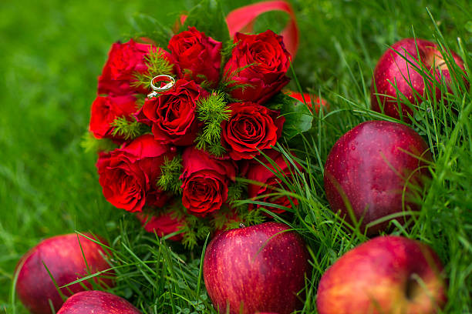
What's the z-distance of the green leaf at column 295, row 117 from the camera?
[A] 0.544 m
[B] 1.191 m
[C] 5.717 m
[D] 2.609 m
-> A
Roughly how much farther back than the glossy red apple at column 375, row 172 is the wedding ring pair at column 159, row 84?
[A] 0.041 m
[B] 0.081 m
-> B
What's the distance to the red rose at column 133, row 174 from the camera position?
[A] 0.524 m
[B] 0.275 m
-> A
